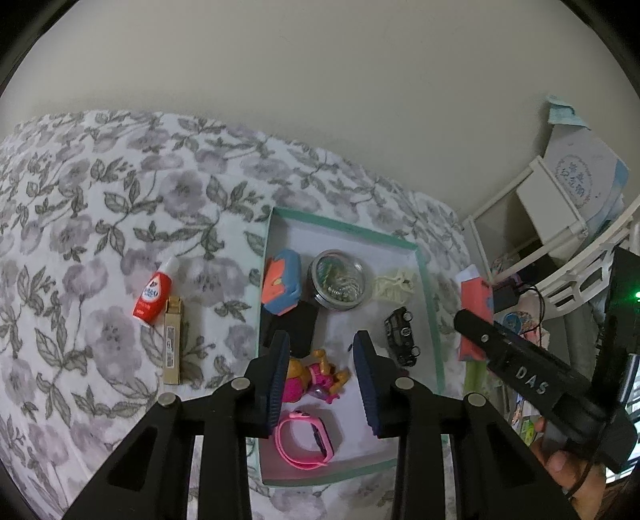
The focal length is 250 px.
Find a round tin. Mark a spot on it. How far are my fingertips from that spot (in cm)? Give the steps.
Where the fingertips would meet: at (318, 339), depth ≈ 13.1 cm
Round tin: at (338, 280), depth ≈ 26.6 cm
Ahead = object depth − fingertip depth = 26.6 − 13.1 = 13.5 cm
Right of the fingertips ≈ 2.1 cm
Down from the fingertips ≈ -2.9 cm
Total distance = √(ahead² + right² + down²) = √(13.5² + 2.1² + (-2.9)²) = 14.0 cm
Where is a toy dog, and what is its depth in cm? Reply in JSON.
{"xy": [316, 376], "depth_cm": 21.4}
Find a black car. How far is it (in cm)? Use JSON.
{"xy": [402, 336], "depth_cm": 27.1}
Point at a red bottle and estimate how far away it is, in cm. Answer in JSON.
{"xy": [154, 294], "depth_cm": 19.3}
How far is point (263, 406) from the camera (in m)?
0.069
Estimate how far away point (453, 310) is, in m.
0.379
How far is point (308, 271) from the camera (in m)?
0.267
